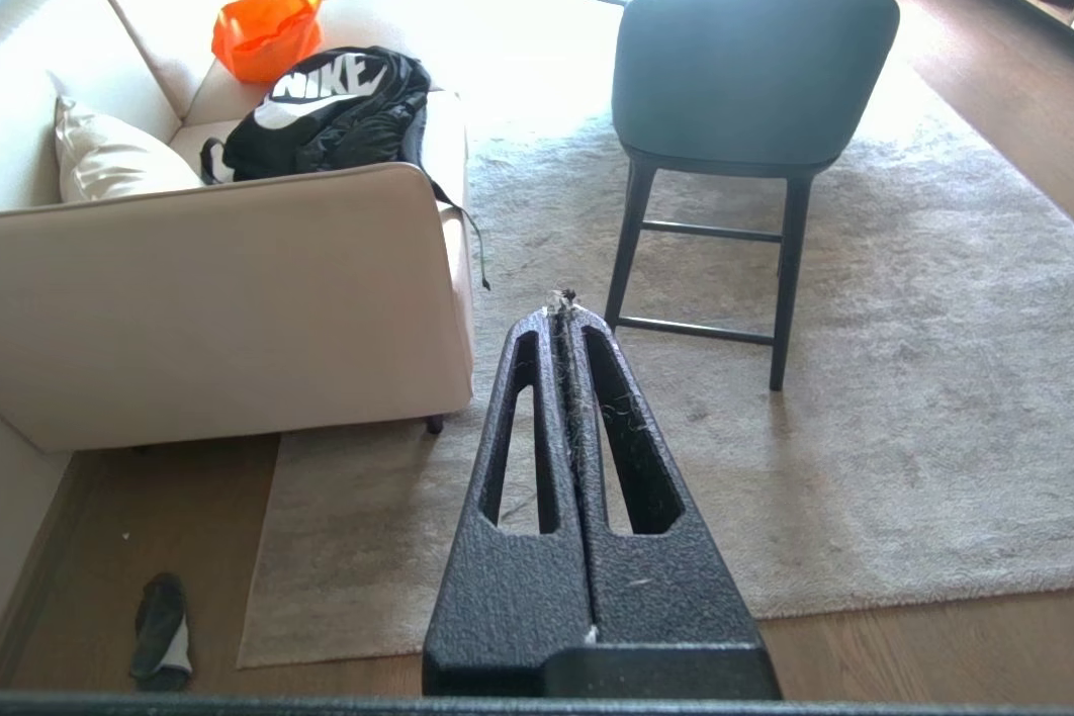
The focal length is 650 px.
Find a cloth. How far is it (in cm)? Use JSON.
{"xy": [161, 629], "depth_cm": 112.2}
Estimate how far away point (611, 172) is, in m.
1.93
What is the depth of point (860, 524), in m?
1.16
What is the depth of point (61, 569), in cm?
125.7
